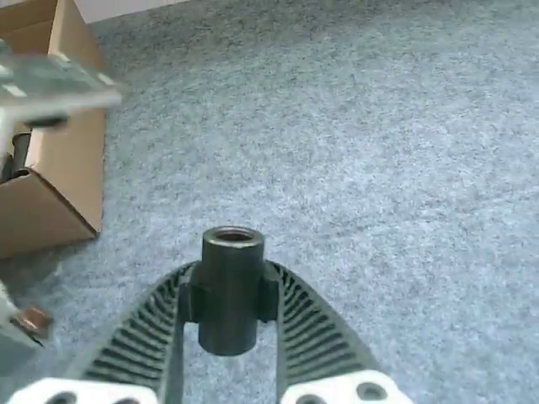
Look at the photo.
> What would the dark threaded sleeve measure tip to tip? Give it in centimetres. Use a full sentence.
At full length, the dark threaded sleeve measures close to 3.8 cm.
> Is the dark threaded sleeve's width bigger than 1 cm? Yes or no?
Yes.
